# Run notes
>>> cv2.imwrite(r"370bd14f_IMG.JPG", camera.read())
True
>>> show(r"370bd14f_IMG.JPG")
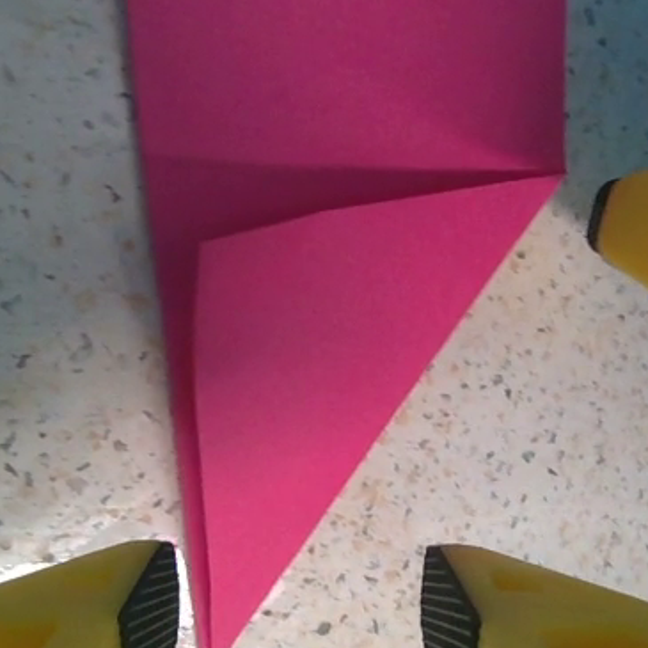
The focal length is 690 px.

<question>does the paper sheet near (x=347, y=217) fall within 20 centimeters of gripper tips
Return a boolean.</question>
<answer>True</answer>
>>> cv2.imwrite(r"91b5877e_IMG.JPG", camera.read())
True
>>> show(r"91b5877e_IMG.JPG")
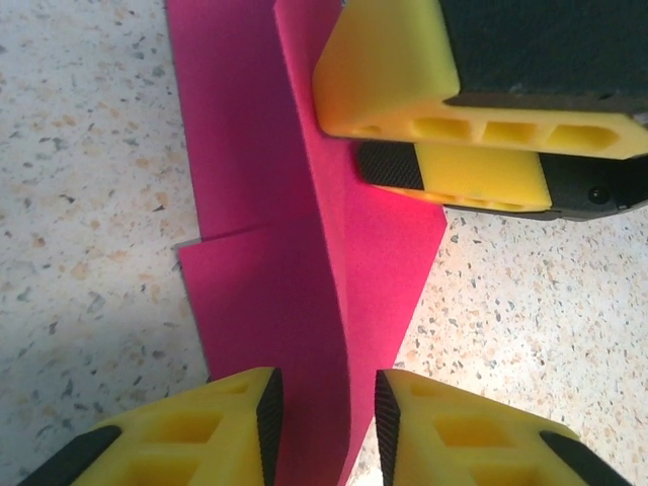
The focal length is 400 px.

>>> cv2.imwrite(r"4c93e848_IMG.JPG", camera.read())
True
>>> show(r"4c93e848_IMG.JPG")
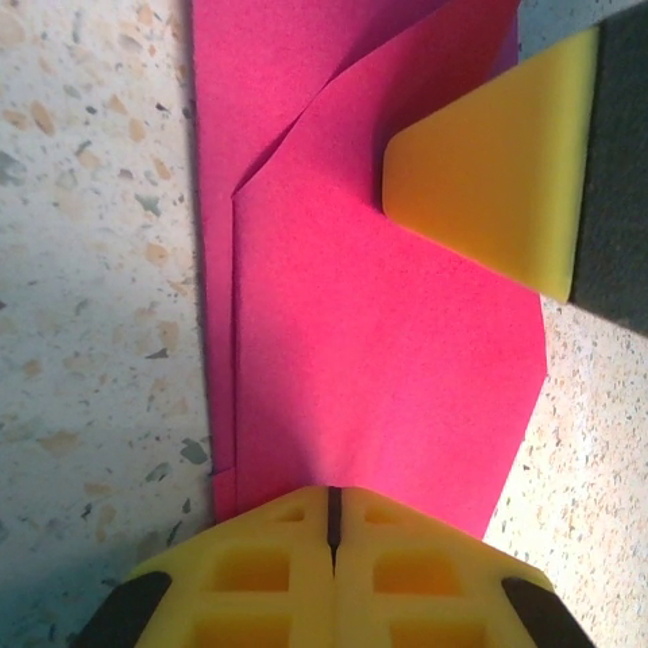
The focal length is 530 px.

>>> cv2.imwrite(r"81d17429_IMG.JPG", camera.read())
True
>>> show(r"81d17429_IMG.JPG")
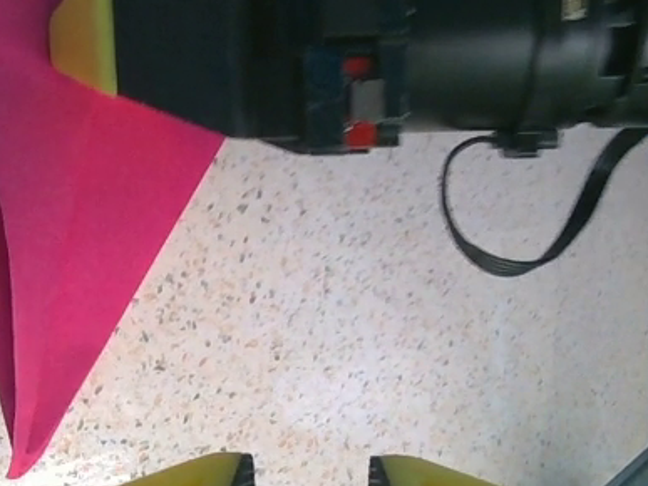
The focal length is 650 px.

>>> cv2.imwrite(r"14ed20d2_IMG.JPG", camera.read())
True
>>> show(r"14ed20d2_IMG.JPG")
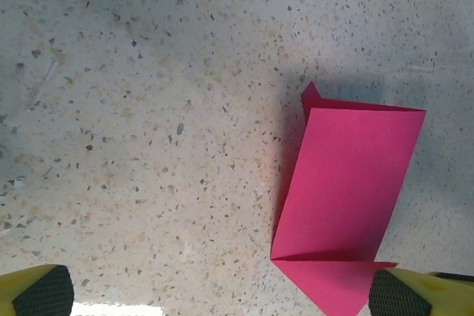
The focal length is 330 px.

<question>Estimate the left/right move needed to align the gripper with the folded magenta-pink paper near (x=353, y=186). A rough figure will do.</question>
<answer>Right: 8 centimeters</answer>
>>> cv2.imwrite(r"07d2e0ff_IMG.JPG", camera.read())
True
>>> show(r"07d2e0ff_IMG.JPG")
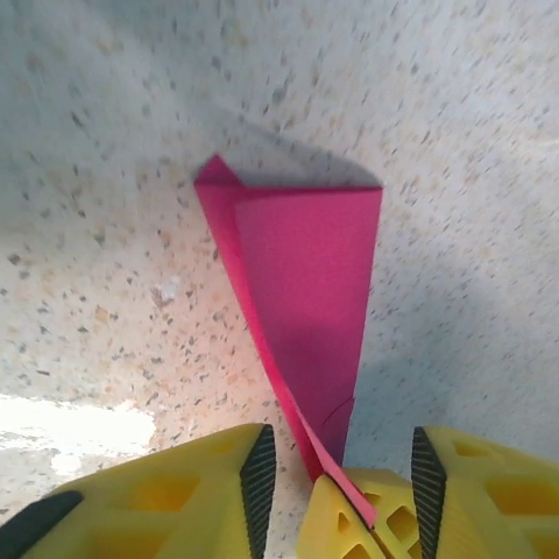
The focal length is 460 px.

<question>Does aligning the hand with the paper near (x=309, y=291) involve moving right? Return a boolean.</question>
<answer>False</answer>
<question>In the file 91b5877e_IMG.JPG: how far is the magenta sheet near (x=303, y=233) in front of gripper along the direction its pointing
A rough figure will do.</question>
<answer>3 centimeters</answer>
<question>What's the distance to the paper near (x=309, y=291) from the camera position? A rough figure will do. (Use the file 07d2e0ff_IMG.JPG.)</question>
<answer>17 centimeters</answer>
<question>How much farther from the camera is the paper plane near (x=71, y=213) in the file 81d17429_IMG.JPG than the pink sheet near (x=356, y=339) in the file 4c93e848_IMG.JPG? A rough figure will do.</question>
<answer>10 centimeters</answer>
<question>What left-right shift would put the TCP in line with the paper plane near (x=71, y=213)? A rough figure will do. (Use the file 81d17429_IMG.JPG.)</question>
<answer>Left: 7 centimeters</answer>
